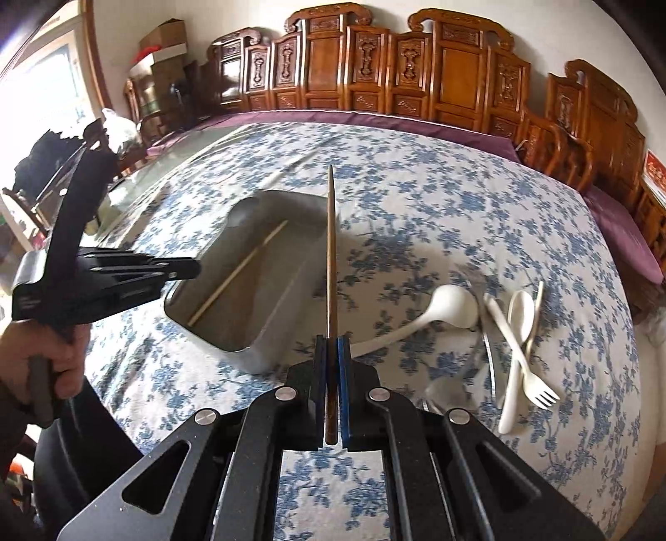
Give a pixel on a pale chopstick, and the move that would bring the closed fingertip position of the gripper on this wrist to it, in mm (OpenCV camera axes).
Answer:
[537,307], offset (246, -4, 105)

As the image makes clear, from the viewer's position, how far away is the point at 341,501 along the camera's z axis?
0.15 meters

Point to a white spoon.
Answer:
[519, 333]

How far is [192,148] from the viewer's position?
668 millimetres

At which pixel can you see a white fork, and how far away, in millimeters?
(529, 375), 186 millimeters

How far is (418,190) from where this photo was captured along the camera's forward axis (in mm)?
392

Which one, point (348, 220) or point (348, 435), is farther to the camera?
point (348, 220)

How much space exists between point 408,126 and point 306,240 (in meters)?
0.93

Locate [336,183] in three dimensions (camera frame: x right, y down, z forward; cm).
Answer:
(0.8, -16.6, 41.5)

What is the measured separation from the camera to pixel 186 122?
133.4 centimetres

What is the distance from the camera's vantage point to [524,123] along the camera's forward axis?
0.74 meters

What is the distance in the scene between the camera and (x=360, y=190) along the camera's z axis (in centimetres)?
39.7

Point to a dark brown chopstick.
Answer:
[330, 249]

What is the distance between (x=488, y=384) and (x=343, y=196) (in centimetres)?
32.8

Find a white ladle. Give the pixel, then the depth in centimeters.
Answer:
(442, 311), 22.8 centimeters

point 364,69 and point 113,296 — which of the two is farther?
point 364,69

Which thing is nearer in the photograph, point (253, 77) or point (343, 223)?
point (343, 223)

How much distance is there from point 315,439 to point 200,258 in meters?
0.24

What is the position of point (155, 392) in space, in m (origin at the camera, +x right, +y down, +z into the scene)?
(-0.188, 0.119, 0.207)

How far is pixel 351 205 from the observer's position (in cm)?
37.2

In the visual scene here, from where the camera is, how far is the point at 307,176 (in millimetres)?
441

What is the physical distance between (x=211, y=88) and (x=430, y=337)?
2073 millimetres
